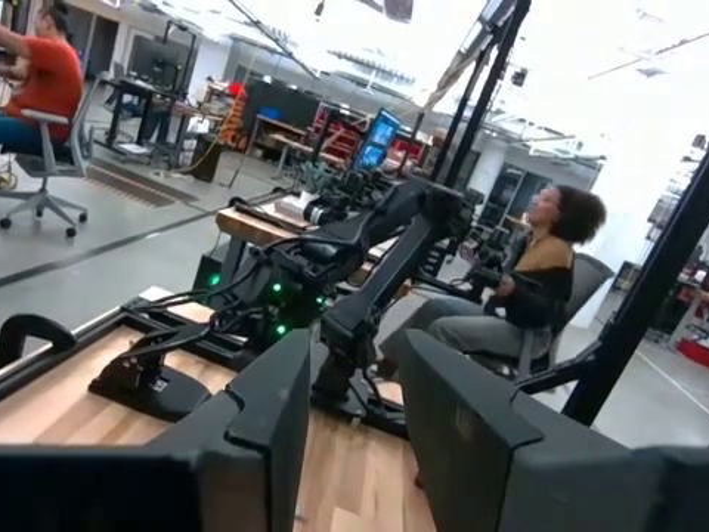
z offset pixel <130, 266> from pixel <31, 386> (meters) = 2.6
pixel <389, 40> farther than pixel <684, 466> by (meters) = 4.9
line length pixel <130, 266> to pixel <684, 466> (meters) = 3.4
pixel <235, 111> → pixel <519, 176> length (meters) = 3.2
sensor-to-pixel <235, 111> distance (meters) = 5.5
